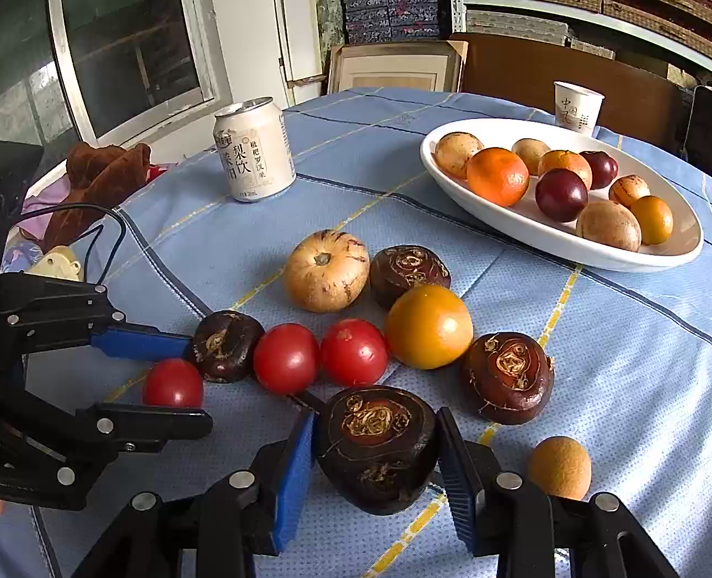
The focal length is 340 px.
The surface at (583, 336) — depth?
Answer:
15.2 centimetres
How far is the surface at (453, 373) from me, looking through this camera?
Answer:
14.8 centimetres
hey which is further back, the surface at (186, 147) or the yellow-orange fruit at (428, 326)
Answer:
The surface at (186, 147)
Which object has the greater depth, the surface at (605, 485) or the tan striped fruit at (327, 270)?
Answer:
The tan striped fruit at (327, 270)
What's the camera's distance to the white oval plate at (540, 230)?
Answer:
16.5 centimetres
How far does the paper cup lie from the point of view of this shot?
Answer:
33.0 centimetres
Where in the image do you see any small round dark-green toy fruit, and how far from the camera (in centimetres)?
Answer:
I don't see the small round dark-green toy fruit anywhere in the frame.
